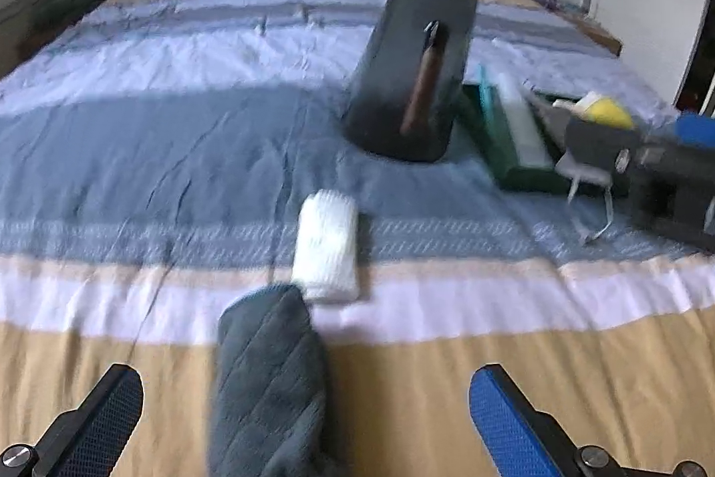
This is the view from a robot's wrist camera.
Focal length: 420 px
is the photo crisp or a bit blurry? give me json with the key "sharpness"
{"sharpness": "a bit blurry"}
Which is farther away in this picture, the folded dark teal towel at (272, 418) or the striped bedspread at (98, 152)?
striped bedspread
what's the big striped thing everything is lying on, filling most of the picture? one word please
bedspread
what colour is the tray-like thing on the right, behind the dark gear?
it's dark green.
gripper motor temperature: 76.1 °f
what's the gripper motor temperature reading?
the gripper motor temperature reads 76.1 °f.
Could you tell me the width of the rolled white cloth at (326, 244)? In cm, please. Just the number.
4.8
